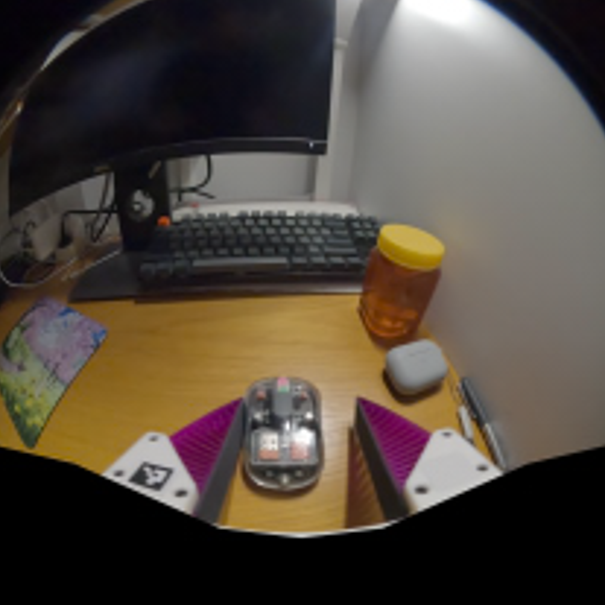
**Question:** How far would I have to move to get from the surface at (182, 173) to the surface at (217, 97) in a straight line in millimeters?
**Answer:** 317mm

**Question:** How far would I have to move to get from the surface at (279, 226) to the surface at (121, 349) in a straight line in millimeters?
**Answer:** 267mm

**Question:** How far would I have to move to get from the surface at (276, 197) to the surface at (305, 360) in a straight line in millimeters?
**Answer:** 391mm

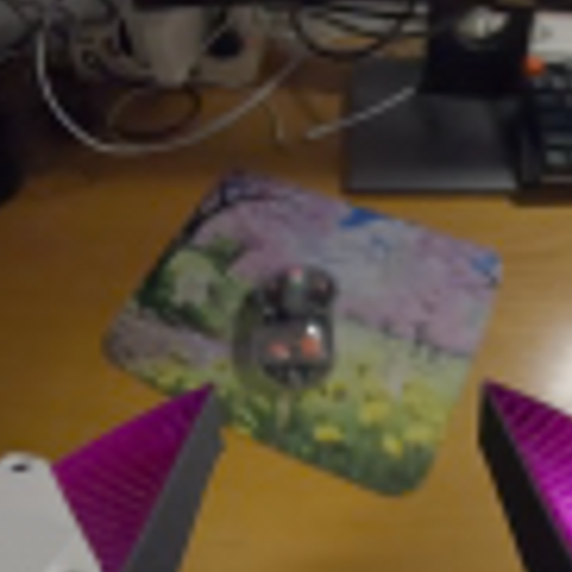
**Question:** How far would I have to move to get from the surface at (487, 260) to the surface at (443, 286) in a straight line in millimeters?
**Answer:** 45mm

**Question:** How far would I have to move to get from the surface at (84, 229) to the surface at (110, 304) in a straight line in millimeters?
**Answer:** 91mm

**Question:** How far would I have to move to get from the surface at (141, 3) to the surface at (223, 323) in a straight line in millimeters?
**Answer:** 248mm

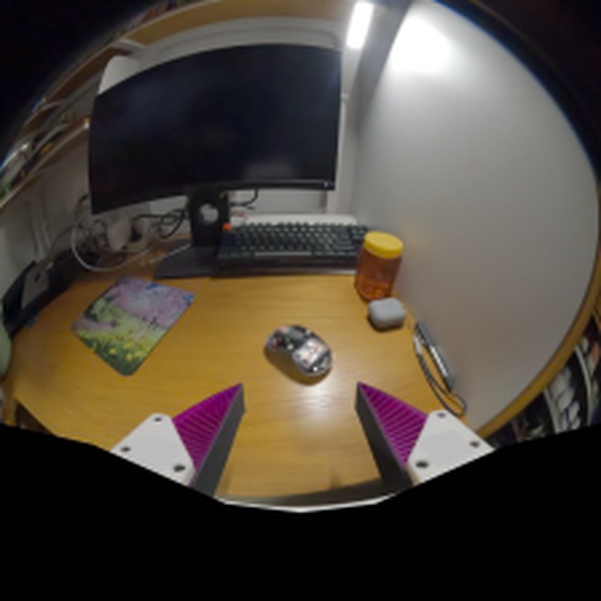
**Question:** How far would I have to move to get from the surface at (197, 159) to the surface at (484, 374) in a straight line in millimeters?
**Answer:** 583mm

**Question:** How far would I have to move to get from the surface at (299, 293) to the surface at (207, 221) in a straight line in millimeters?
**Answer:** 303mm

**Question:** How far would I have to move to get from the surface at (143, 331) to the surface at (358, 103) in a straight line in millimeters?
**Answer:** 788mm

